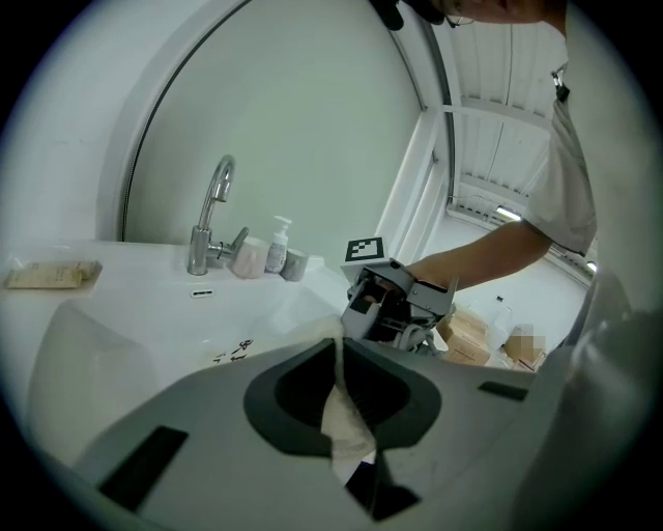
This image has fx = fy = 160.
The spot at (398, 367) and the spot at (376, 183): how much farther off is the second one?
about 104 centimeters

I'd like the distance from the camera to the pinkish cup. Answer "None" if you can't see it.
about 35 centimeters

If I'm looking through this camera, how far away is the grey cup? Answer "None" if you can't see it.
about 48 centimeters

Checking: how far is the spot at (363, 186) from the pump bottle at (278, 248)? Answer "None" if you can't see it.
about 83 centimeters

